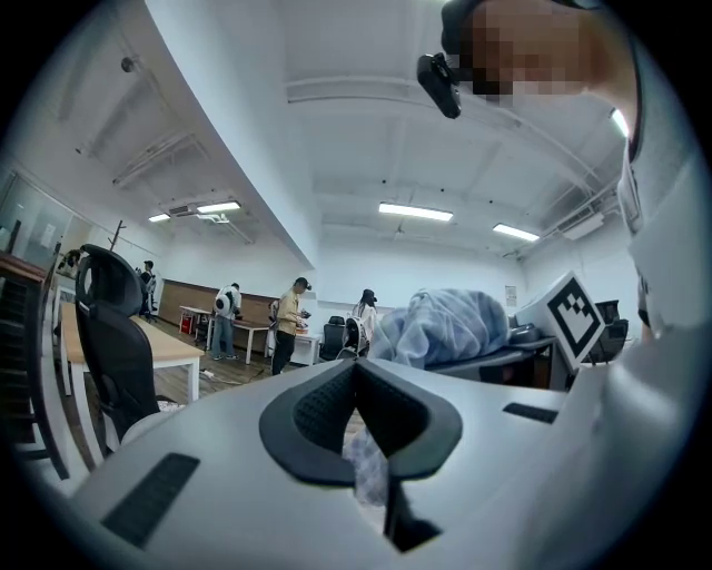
Quick sanity check: the surface at 215,170 more than 1 m out from the camera?
=> yes
Estimate depth: the surface at 309,218. Use m. Use a full sentence.
=> By my estimate, the surface at 309,218 is 2.71 m from the camera.
Need the camera-distance difference: the surface at 328,166 minus the surface at 255,156. Use m. Use a full sentence.
=> Measured from the camera, the surface at 328,166 sits behind the surface at 255,156 by 1.21 m.
Judging from the image, how far is the surface at 309,218 from the surface at 350,306 in m? Use a full sentence.
=> The Euclidean distance from the surface at 309,218 to the surface at 350,306 measures 1.86 m.
i need the depth for the surface at 368,157
Use m. Use a full sentence.
=> The depth of the surface at 368,157 is 2.13 m.
So how far away from us is the surface at 350,306 in this picture in m? Use a full sentence.
=> The scene depth at the surface at 350,306 is 3.38 m.
Give me the depth of the surface at 246,246. Use m. Use a full sentence.
=> Measured from the camera, the surface at 246,246 is 3.63 m away.
